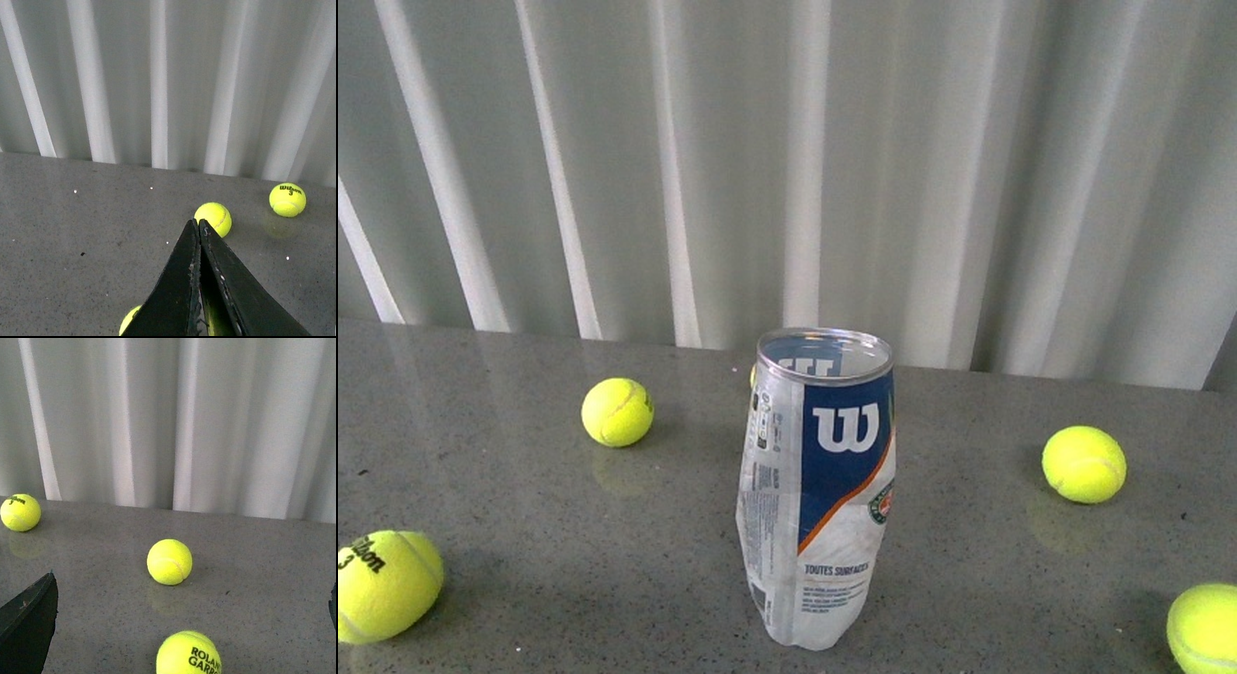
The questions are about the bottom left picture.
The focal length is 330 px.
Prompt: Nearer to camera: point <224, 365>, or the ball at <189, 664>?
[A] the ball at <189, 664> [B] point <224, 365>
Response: [A]

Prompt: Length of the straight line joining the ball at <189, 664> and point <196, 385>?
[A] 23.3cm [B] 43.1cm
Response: [B]

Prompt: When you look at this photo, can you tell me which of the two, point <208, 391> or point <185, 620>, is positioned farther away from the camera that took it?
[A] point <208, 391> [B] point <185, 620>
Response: [A]

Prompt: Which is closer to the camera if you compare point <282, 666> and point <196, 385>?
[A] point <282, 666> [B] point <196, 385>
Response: [A]

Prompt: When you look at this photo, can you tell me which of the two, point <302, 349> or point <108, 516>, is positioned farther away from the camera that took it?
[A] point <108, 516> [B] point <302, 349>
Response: [A]

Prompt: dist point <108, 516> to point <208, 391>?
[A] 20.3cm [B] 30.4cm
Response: [B]

